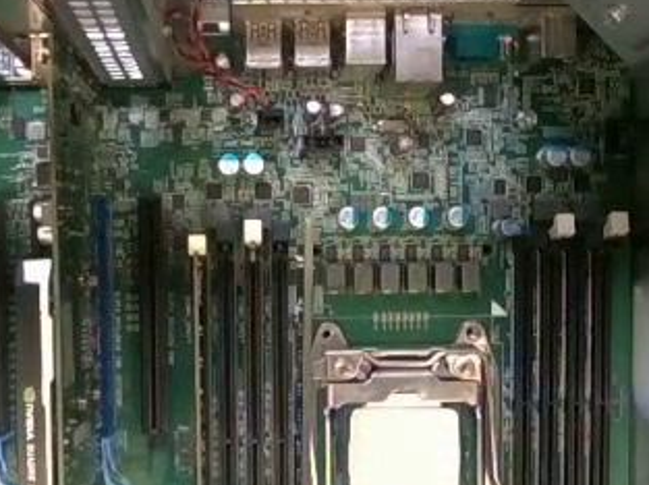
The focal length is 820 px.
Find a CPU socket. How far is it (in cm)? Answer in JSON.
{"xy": [407, 483], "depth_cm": 31.3}
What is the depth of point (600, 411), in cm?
31.7
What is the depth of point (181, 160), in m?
0.314
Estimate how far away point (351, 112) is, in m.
0.313
